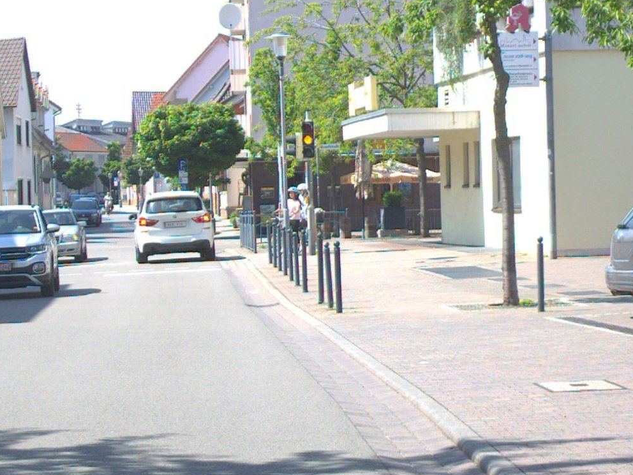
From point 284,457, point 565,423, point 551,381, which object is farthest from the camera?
point 551,381

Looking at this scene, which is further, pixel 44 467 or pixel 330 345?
pixel 330 345

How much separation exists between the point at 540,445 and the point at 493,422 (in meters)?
1.05

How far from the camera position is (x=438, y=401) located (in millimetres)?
14998

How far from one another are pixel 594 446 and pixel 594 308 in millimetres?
13190

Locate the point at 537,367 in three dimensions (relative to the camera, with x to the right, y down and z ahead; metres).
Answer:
(1.75, 1.02, 17.29)

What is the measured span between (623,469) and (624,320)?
11.6m

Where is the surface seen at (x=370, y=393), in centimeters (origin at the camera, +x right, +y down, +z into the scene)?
(40, 113, 1598)

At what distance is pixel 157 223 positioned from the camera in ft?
161

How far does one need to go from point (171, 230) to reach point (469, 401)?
115 ft

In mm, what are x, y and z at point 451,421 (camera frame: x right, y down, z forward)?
(856, 1163, 13895)

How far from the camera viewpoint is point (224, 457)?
1214 cm

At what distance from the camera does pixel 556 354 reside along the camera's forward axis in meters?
18.7

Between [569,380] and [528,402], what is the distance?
1314 millimetres

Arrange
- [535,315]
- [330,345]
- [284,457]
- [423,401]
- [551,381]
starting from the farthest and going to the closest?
[535,315] > [330,345] > [551,381] > [423,401] > [284,457]

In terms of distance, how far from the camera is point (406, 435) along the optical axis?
1335cm

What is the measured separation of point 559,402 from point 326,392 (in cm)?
212

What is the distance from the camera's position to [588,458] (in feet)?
38.3

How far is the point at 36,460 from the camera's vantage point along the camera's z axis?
12.1 metres

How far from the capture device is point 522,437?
41.4ft

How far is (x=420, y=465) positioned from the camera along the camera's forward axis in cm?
1197

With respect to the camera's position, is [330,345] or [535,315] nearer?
[330,345]
